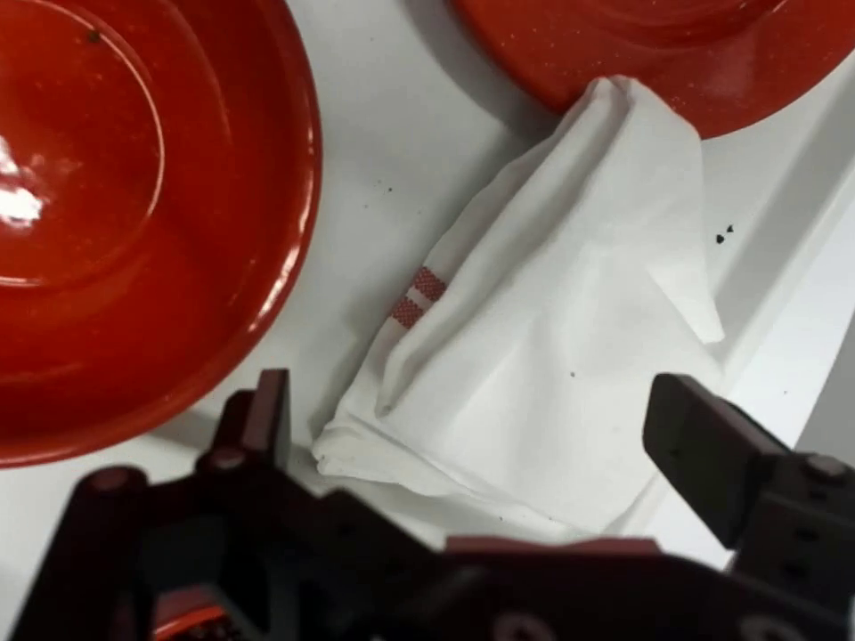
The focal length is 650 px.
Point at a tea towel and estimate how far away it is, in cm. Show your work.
Position in the image: (556, 357)
Endpoints: (452, 496), (698, 136)
Span in pixels = sqrt((698 - 452)**2 + (496 - 136)**2) = 436 px
Real span ~ 17.4 cm
Distance = focal length * real span / span in pixels = 650 * 17.4 / 436 = 25.9 cm
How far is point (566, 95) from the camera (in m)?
0.23
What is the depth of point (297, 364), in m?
0.26
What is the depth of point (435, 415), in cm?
23.1
